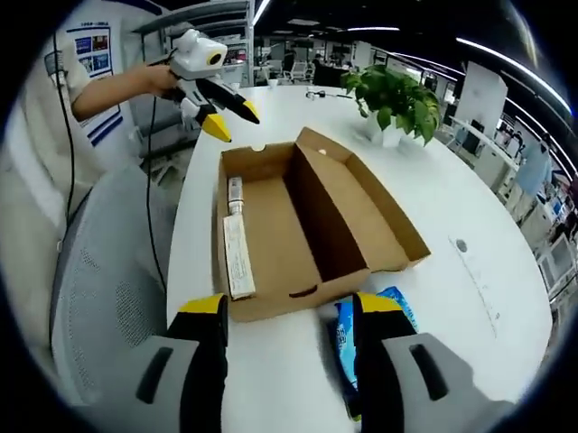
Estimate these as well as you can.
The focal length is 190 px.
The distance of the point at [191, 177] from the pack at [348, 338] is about 18.5 inches.
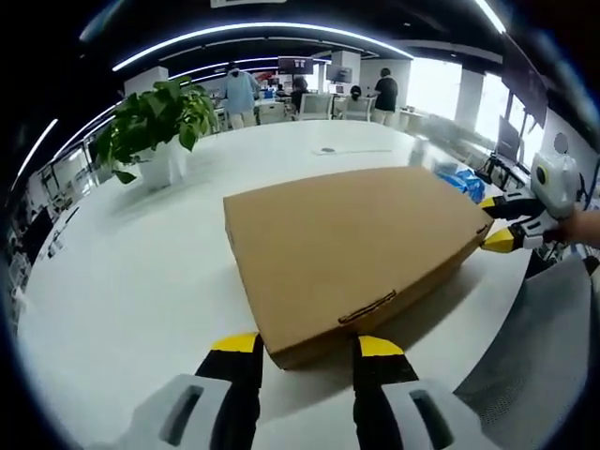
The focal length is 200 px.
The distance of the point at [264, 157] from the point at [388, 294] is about 20.3 inches.
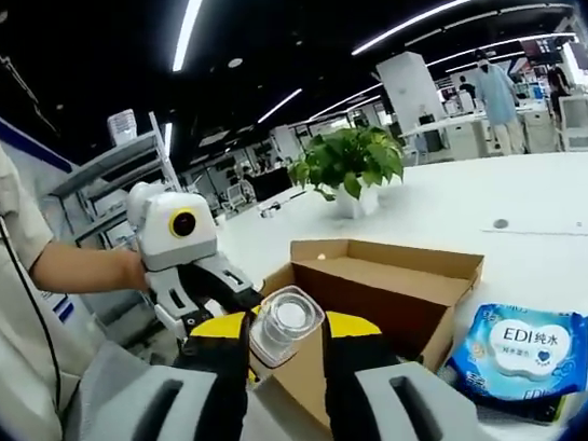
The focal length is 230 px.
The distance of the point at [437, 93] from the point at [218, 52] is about 190.8 inches.
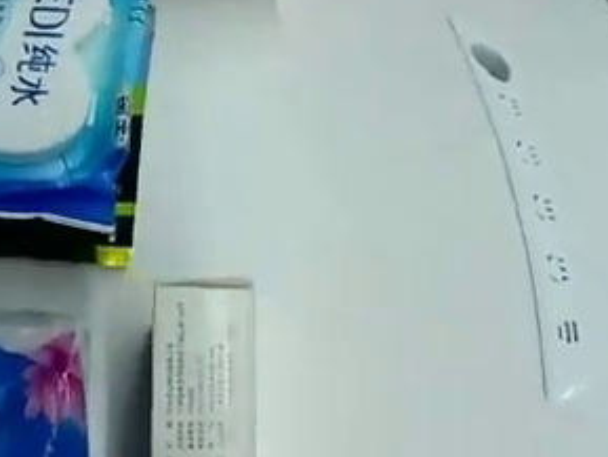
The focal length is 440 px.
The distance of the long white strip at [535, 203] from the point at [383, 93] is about 5.0 inches.
